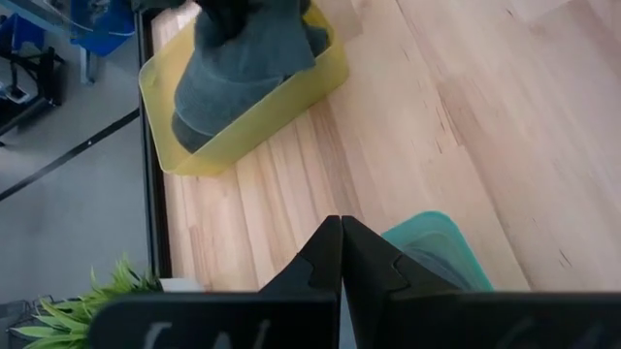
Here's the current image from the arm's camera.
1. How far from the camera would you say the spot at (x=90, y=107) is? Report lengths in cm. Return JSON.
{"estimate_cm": 239.8}
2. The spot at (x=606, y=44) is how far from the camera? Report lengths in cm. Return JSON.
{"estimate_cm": 27.1}
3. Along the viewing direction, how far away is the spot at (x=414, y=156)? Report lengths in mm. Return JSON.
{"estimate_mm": 319}
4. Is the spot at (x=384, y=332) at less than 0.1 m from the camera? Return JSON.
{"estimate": true}
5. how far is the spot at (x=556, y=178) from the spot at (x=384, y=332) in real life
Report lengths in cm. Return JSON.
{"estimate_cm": 28.1}
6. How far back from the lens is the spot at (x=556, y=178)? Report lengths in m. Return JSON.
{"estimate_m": 0.264}
